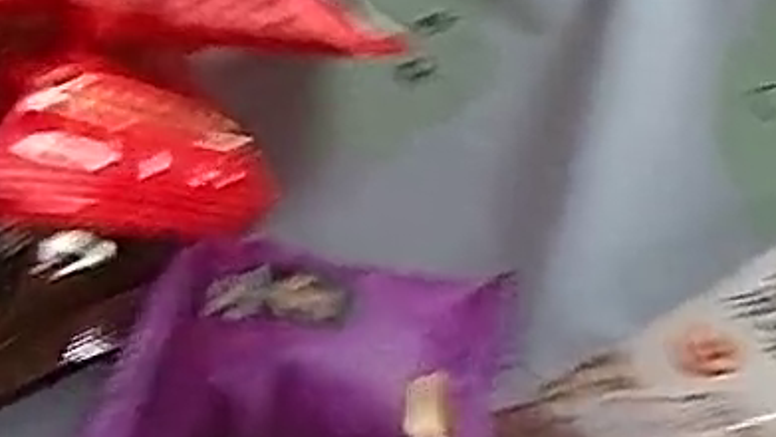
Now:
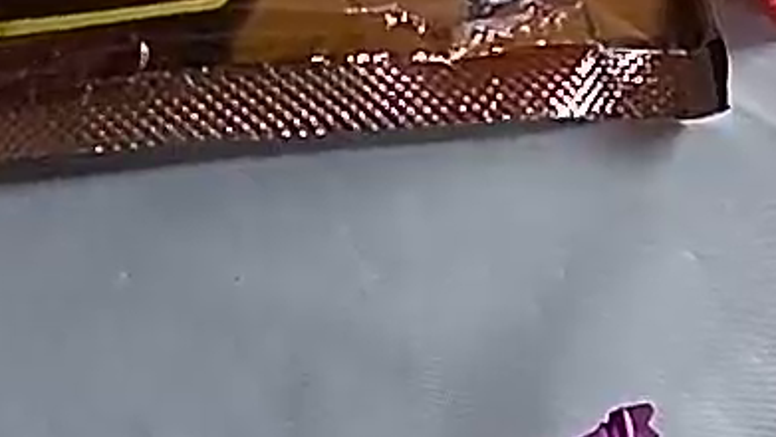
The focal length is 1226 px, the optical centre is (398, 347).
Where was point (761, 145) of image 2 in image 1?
hidden
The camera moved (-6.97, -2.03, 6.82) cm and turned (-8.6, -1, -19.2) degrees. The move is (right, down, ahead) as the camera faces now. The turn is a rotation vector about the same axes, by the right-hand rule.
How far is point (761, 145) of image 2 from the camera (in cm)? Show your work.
In image 1: hidden, so can't triangulate
Depth by eye ≈ 15.9 cm
